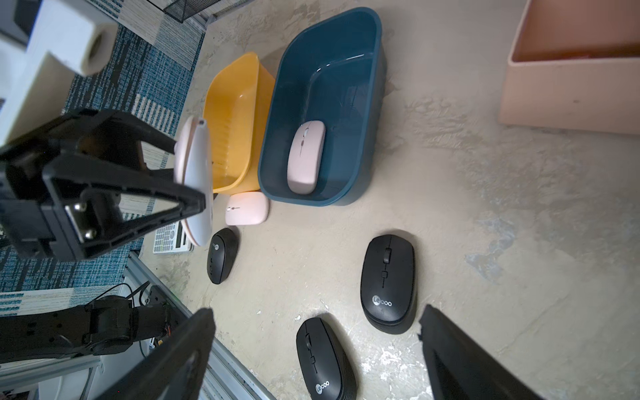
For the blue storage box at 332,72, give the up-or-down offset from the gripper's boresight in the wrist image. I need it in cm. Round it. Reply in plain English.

Offset is 10 cm up.

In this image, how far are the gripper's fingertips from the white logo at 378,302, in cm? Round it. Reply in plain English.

Approximately 17 cm.

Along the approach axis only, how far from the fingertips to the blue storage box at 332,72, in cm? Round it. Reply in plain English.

Something like 37 cm.

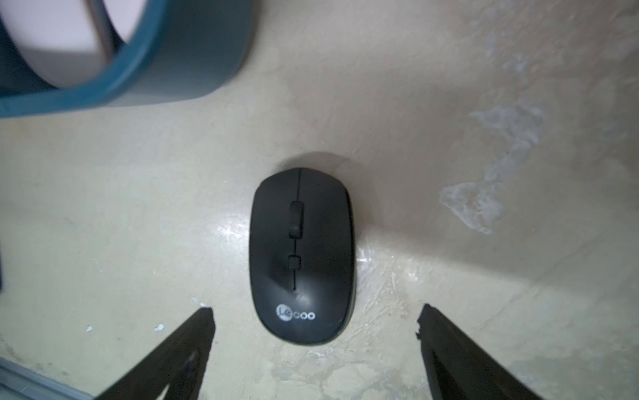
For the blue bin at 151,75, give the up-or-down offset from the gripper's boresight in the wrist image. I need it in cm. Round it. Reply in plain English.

Offset is 9 cm up.

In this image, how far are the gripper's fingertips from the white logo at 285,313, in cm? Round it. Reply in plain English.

Approximately 3 cm.

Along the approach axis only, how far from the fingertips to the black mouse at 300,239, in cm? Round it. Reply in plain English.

Something like 3 cm.

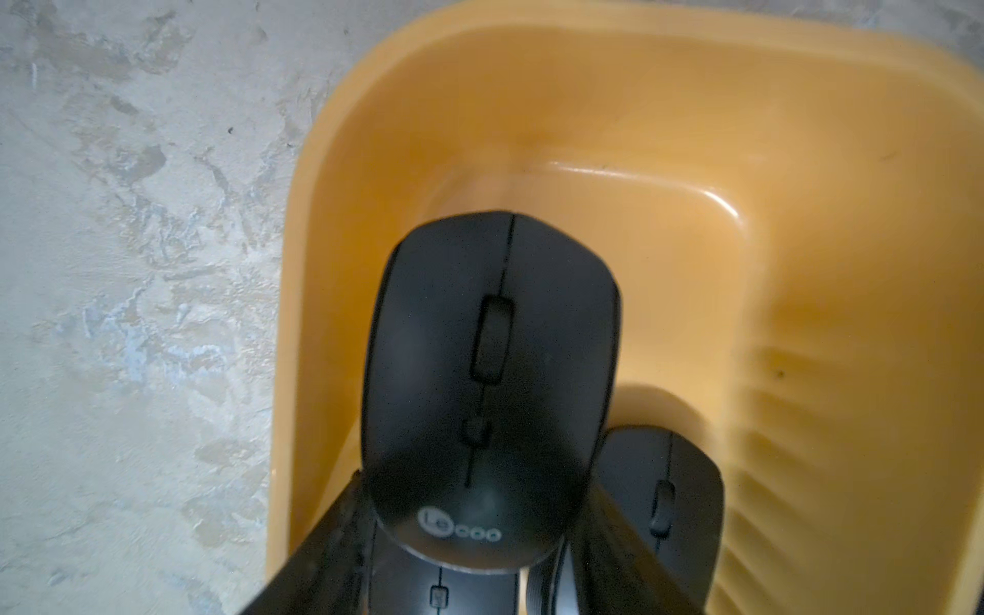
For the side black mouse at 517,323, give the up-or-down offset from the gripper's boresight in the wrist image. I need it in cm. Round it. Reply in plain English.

Offset is 5 cm up.

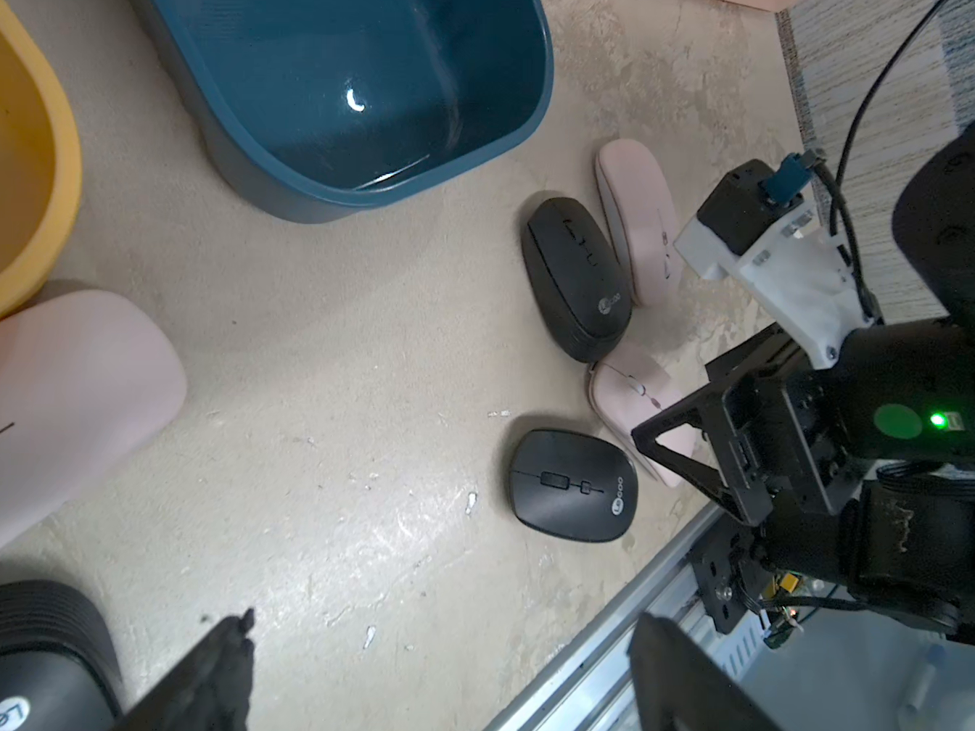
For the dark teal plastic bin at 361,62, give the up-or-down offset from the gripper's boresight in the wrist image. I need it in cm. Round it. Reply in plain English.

Offset is 11 cm up.

